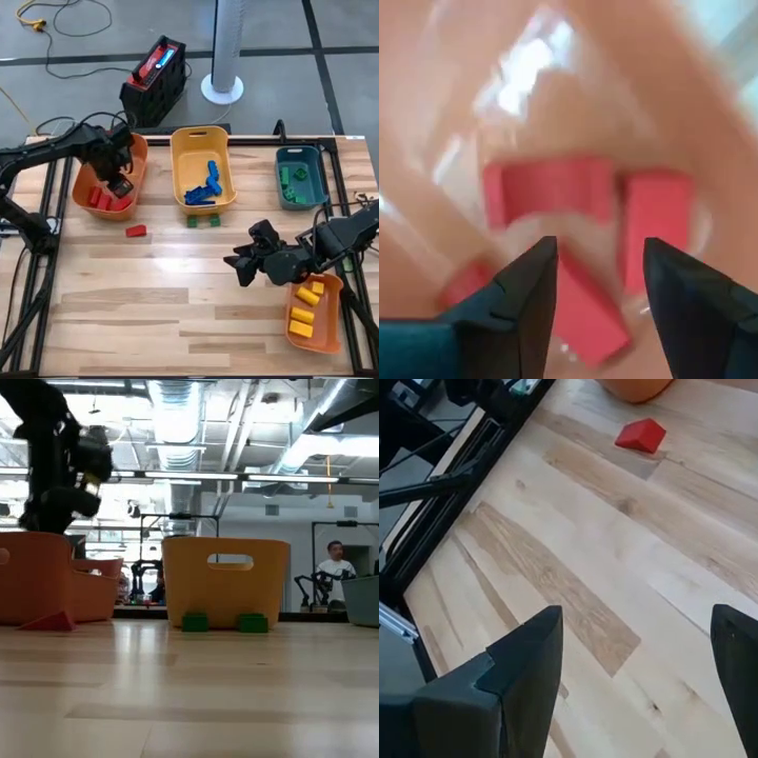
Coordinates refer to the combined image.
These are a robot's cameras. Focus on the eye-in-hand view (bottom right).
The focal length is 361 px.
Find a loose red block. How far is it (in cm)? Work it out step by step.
Location: (639, 435)
Edge pixels: (638, 449), (644, 419)
Apparent size = √((644 − 638)² + (449 − 419)²) = 31 px
Real size ≈ 3.5 cm
Depth = focal length × real size / apparent size = 361 × 3.5 / 31 = 40.8 cm
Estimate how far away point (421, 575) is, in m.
0.612
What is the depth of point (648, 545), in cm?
37.1
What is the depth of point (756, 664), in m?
0.078
